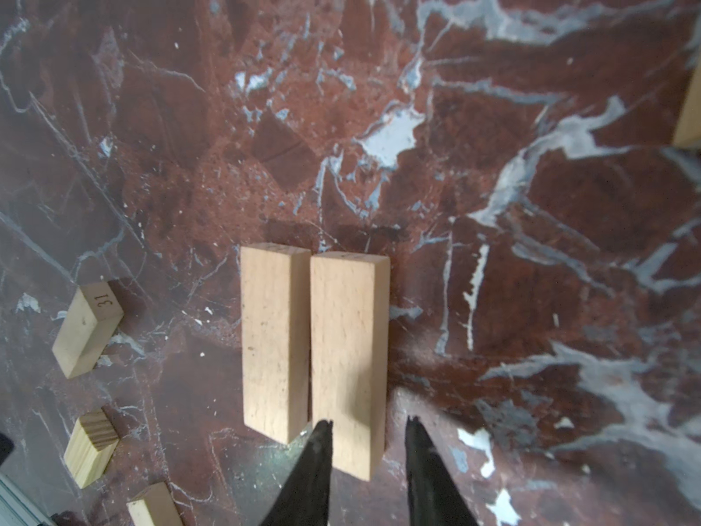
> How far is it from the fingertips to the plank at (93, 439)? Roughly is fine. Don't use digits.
Twenty-three centimetres.
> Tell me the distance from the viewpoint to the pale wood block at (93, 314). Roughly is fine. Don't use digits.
Eighteen centimetres.
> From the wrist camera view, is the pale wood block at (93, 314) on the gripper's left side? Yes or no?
Yes.
